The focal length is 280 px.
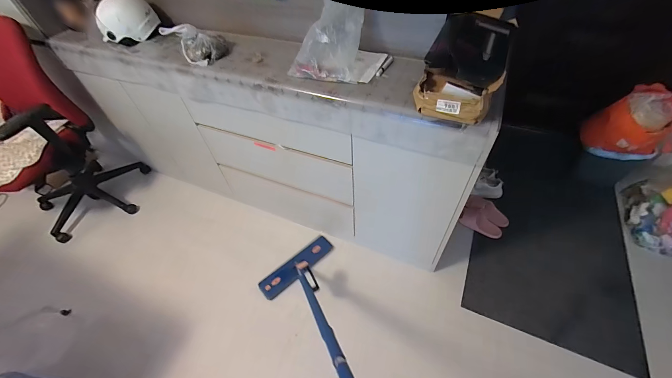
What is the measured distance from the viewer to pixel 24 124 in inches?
50.02

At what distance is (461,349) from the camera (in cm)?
126.5

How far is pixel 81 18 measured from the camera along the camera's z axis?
1352 millimetres

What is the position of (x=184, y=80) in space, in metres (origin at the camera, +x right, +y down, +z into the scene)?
(-0.596, -0.424, 1.107)

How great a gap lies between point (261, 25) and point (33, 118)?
3.663 ft

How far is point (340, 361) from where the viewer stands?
64.6 centimetres

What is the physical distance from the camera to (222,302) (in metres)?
1.490

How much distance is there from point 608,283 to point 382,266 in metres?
1.040

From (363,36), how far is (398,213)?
2.874 ft

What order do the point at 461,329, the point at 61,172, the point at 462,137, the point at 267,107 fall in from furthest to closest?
the point at 61,172, the point at 461,329, the point at 267,107, the point at 462,137

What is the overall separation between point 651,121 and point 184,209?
2.618 metres

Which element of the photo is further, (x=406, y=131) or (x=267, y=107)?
(x=267, y=107)

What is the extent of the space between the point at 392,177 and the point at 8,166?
1.789 m

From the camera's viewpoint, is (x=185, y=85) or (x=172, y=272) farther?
(x=172, y=272)

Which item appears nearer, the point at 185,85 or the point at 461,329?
the point at 185,85

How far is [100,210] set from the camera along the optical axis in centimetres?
173.6

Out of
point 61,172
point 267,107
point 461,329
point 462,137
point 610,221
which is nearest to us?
point 462,137

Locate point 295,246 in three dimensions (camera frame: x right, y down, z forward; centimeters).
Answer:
(-22.3, 31.2, 154.2)

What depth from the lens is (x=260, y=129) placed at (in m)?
1.400

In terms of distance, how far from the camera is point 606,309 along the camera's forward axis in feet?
4.172

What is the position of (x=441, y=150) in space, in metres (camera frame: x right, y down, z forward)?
(0.307, -0.113, 0.823)

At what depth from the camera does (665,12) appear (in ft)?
4.181

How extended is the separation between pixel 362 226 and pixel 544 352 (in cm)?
93.6
